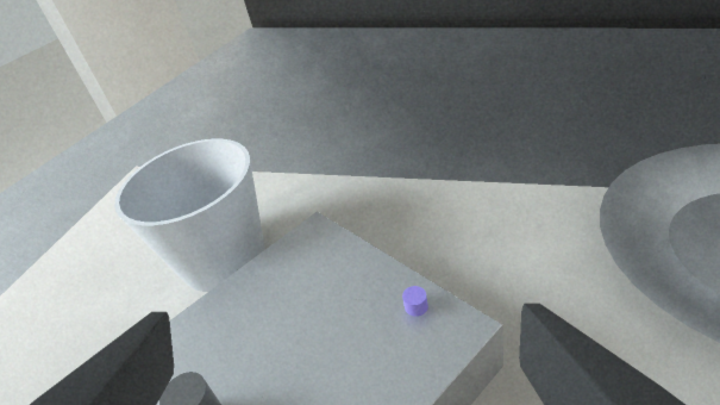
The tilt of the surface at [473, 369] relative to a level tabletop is 90 degrees.
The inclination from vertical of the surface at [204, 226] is 10 degrees.
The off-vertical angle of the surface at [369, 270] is 90 degrees.
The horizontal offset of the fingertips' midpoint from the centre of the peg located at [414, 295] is 8.5 cm.
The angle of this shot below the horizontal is 39 degrees.
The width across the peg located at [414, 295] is 1.2 cm.
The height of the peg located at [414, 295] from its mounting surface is 0.9 cm.
